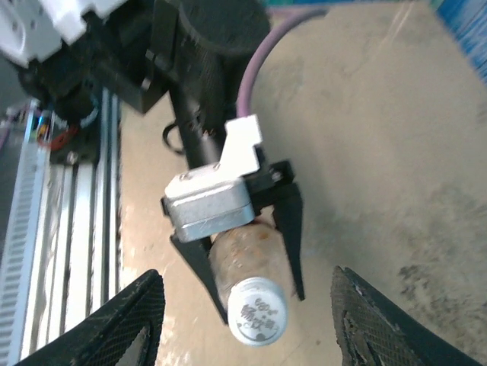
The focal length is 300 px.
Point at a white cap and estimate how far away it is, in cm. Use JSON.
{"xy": [257, 306], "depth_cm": 14.0}
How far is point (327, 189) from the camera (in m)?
0.468
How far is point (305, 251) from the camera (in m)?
0.423
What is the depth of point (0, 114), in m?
0.488
